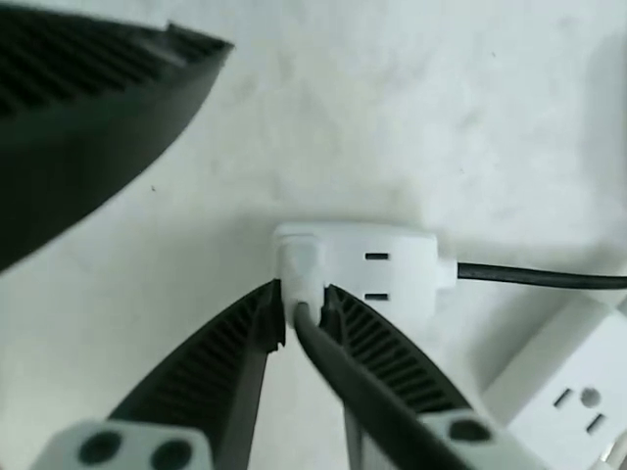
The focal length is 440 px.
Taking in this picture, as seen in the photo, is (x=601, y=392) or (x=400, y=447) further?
(x=601, y=392)

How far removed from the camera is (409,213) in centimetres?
13.8

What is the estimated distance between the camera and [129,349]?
145 mm

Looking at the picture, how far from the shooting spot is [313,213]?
137 mm

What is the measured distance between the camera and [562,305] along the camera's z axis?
146 millimetres

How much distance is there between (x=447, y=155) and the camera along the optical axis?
0.445 ft

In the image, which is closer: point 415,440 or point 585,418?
point 415,440

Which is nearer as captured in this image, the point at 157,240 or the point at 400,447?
the point at 400,447

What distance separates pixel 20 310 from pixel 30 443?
0.152ft

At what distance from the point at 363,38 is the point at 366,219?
2.13 inches

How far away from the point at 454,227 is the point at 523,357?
0.166ft

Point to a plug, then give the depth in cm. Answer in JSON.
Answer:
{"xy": [299, 265], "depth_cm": 12.4}

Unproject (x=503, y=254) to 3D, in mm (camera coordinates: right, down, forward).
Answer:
(56, 6, 139)

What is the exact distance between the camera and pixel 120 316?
143 mm

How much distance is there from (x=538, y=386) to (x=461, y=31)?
0.112 metres

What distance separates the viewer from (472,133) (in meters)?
0.135

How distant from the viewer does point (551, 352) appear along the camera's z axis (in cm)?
14.3

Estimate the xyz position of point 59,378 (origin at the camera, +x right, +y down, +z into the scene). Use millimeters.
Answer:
(-87, 47, 145)

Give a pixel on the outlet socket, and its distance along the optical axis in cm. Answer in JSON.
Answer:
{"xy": [391, 271], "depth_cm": 13.9}
